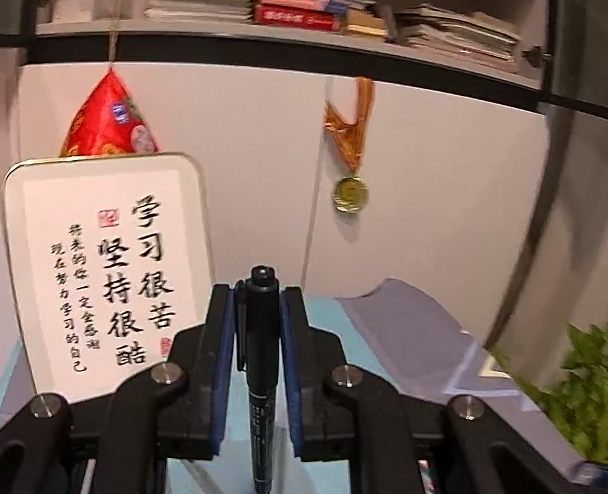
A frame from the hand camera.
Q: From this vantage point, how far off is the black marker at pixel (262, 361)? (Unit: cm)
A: 12.3 centimetres
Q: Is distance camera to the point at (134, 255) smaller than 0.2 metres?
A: No
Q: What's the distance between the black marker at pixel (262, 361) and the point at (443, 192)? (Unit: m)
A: 0.682 metres
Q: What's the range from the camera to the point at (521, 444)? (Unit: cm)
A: 6.0 centimetres
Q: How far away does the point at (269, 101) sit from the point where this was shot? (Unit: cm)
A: 58.1 centimetres
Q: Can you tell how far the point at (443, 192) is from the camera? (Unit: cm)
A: 72.7 centimetres
